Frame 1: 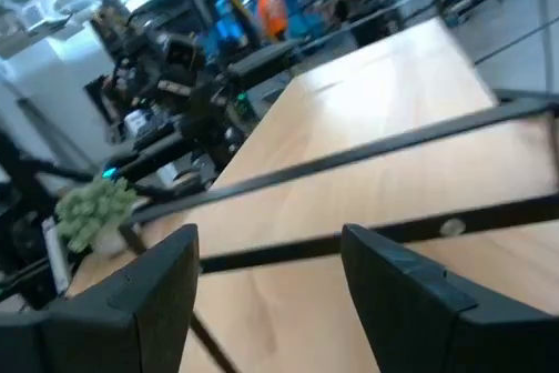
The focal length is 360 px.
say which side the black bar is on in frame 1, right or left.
Right

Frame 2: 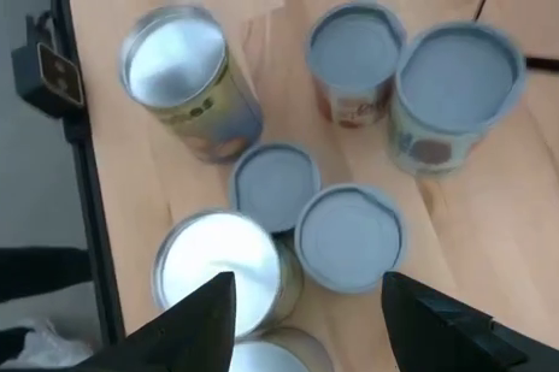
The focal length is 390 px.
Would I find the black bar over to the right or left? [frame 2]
Right

